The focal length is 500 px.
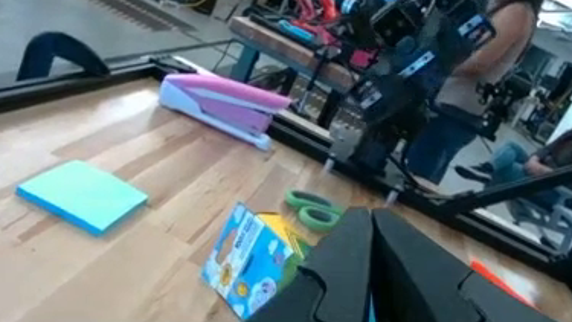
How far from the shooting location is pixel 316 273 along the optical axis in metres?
0.073

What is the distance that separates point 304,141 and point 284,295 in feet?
2.385

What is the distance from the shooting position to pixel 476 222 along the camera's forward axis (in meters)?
0.780

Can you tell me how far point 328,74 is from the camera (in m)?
1.828

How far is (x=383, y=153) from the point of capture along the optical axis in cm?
77.4

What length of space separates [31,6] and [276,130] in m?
3.460

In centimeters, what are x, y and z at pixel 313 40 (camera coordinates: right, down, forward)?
(11.5, -48.9, 199.2)

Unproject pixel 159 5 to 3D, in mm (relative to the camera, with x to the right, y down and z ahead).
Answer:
(-1161, -1446, 4663)

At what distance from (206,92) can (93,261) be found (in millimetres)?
376

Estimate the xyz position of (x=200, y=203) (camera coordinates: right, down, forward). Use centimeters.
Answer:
(-8.6, 4.3, 52.0)

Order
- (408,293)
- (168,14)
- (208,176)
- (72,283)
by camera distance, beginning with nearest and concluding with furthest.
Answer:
1. (408,293)
2. (72,283)
3. (208,176)
4. (168,14)

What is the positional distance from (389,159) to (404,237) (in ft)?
2.506

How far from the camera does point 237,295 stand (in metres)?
0.393

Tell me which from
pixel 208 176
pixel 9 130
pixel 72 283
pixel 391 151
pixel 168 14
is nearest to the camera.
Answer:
pixel 72 283

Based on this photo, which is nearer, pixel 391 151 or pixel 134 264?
pixel 134 264

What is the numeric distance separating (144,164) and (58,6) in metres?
3.830

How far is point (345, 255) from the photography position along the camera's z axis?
0.260ft

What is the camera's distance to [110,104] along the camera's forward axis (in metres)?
0.648

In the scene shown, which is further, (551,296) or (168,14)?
(168,14)

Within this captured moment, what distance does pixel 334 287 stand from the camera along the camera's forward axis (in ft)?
0.225

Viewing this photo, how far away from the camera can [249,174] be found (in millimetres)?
634

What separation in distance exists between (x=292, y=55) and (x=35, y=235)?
1545 millimetres

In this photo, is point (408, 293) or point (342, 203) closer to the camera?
point (408, 293)
